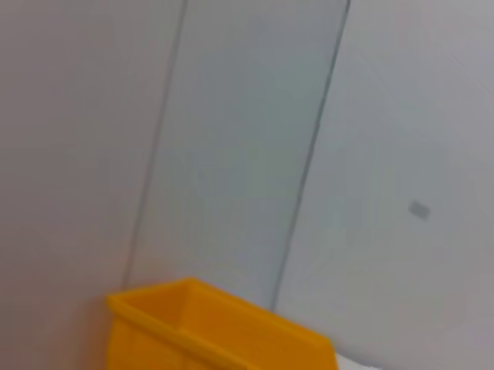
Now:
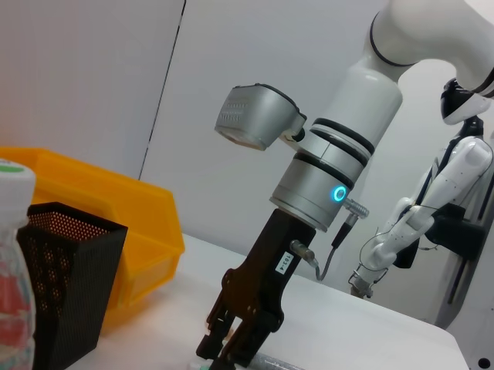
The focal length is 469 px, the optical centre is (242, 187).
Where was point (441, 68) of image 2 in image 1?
out of view
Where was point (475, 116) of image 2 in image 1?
out of view
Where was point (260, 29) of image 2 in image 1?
[410, 125]
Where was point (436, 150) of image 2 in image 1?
out of view
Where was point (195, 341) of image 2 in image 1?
out of view
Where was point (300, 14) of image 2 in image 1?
[458, 107]
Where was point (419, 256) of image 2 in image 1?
out of view
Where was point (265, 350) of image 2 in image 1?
out of view
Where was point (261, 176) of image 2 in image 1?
[416, 287]
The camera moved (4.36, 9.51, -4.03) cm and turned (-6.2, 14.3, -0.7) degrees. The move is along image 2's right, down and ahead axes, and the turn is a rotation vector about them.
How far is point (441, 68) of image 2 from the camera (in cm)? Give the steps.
In image 1: out of view, so can't triangulate
Depth by eye ≈ 228.8 cm
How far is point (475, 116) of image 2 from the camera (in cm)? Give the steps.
In image 1: out of view, so can't triangulate
Depth by eye ≈ 198.6 cm
